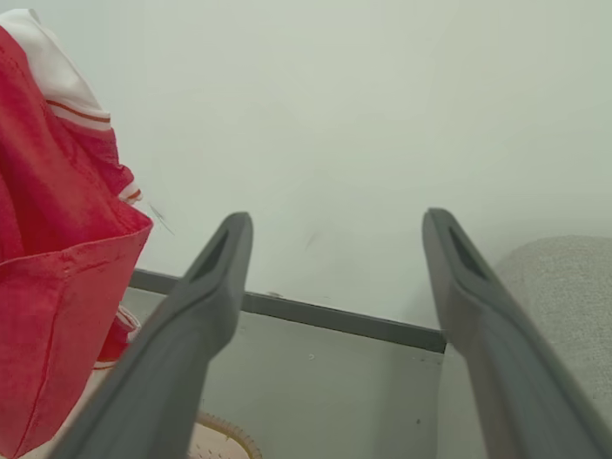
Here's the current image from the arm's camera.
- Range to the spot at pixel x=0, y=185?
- 236 millimetres.
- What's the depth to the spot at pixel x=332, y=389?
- 660 millimetres.
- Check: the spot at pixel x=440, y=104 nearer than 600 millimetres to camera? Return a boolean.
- True
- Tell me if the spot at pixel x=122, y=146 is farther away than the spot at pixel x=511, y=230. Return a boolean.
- True
